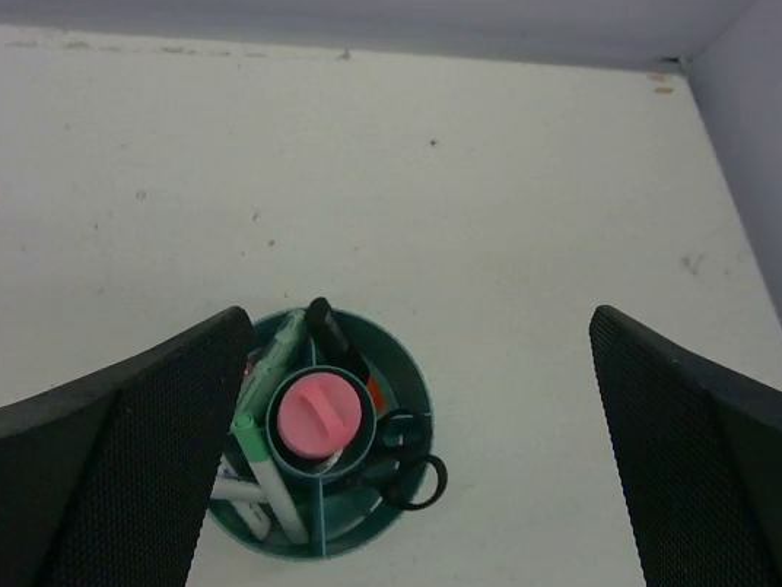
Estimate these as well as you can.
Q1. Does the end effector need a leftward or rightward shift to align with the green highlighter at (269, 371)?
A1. Left.

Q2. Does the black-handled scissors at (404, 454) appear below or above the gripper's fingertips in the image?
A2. Below.

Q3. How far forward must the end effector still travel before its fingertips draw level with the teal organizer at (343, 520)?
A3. 3.2 cm.

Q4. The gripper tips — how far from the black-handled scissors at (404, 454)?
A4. 22.2 cm.

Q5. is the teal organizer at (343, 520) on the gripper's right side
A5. No.

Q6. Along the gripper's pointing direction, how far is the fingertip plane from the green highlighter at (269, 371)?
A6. 9.9 cm.

